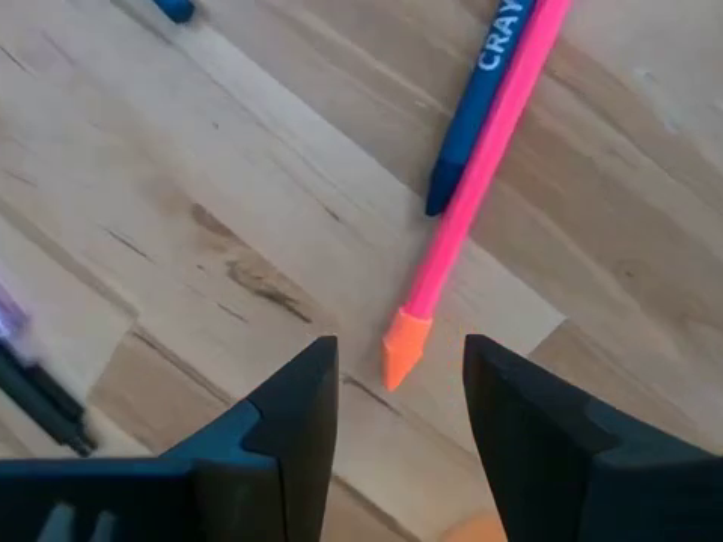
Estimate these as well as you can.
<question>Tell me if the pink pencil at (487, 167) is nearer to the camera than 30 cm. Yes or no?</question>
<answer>Yes.</answer>
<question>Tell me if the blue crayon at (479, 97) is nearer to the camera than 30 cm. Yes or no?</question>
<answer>Yes.</answer>
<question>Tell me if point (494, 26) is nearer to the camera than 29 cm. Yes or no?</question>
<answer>Yes.</answer>
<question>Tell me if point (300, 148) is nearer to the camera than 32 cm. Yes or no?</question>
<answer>Yes.</answer>
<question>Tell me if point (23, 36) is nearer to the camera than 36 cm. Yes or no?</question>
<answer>Yes.</answer>
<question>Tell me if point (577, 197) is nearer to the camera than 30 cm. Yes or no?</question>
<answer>Yes.</answer>
